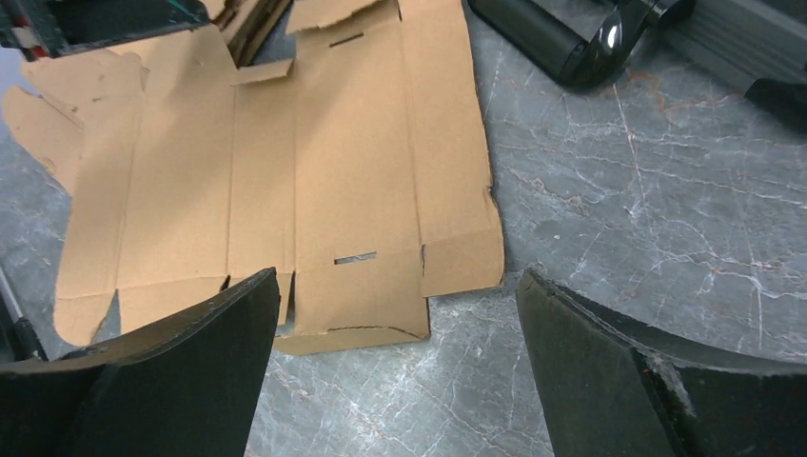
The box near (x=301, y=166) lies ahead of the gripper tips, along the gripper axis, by 14.8 cm.
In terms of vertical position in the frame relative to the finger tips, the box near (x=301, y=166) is further up.
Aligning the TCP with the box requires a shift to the left.
